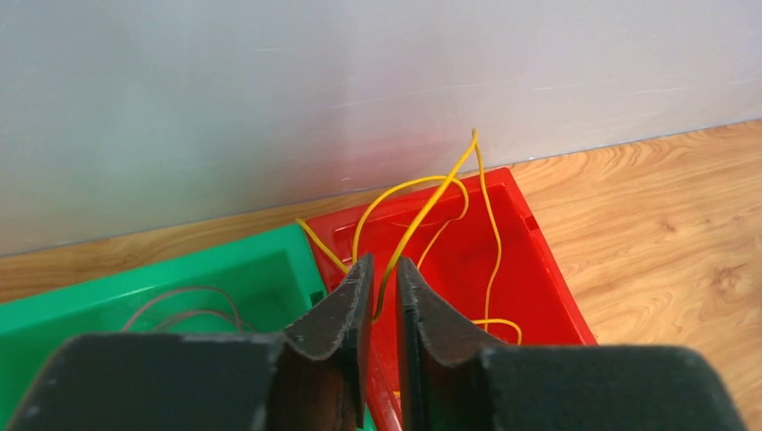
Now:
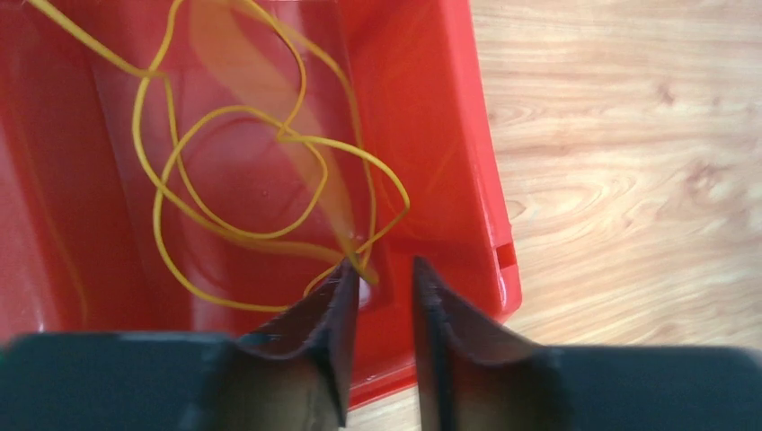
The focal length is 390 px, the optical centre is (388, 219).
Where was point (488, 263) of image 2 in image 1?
hidden
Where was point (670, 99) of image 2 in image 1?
[672, 228]
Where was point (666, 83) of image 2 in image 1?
[664, 218]
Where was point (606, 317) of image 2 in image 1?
hidden
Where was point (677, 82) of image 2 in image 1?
[672, 215]
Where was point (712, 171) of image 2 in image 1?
[729, 272]
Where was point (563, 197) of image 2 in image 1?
[622, 321]
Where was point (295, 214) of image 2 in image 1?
hidden
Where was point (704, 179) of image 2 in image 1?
[725, 279]
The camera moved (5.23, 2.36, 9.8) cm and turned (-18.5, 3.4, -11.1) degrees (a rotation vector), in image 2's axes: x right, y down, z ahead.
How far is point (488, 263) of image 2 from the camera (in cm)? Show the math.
Match in image 1: hidden, so can't triangulate
Depth by eye ≈ 11.7 cm
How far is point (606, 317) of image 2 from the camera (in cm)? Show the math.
Match in image 1: hidden, so can't triangulate
Depth by eye ≈ 24.5 cm
